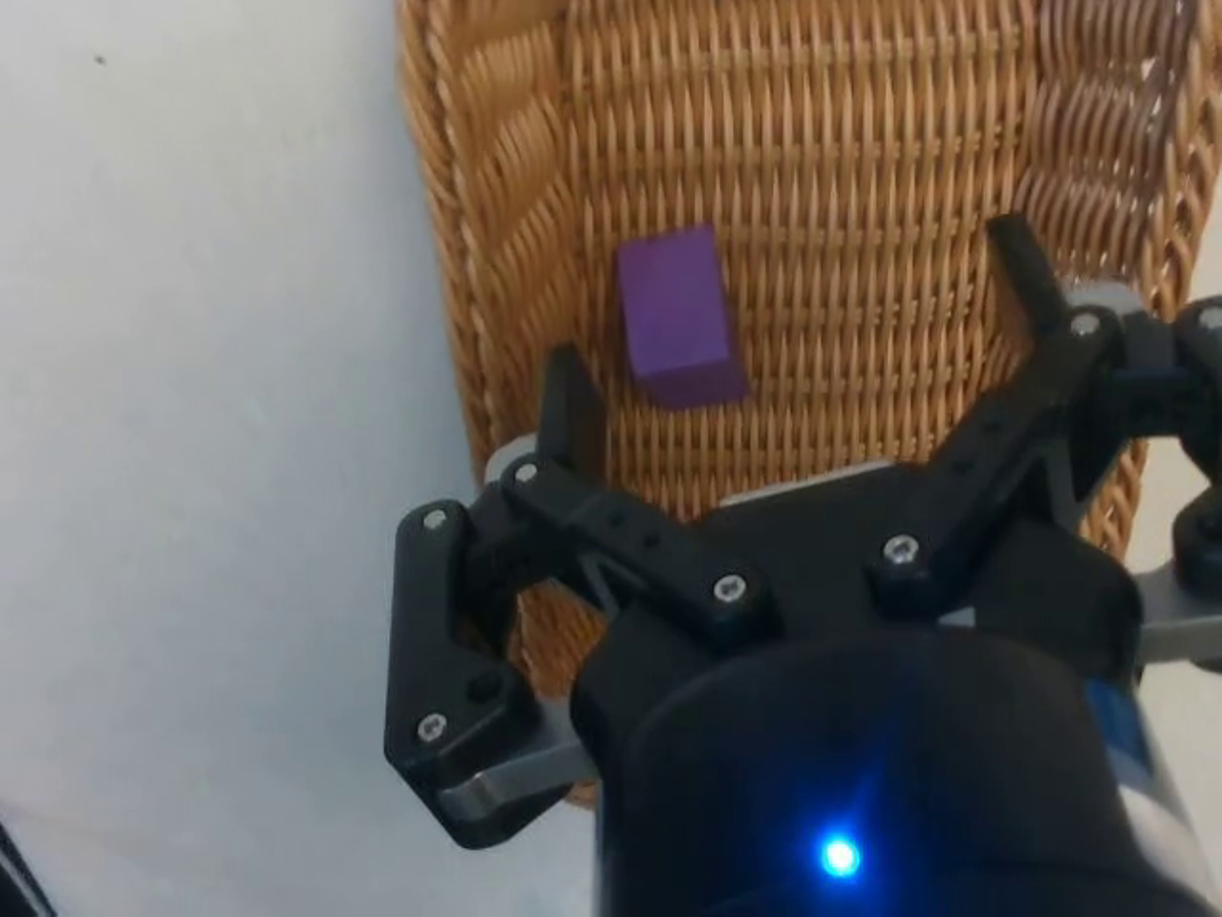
the purple block - width - 3cm
real length of the purple block - 5cm
the purple block depth - 34cm
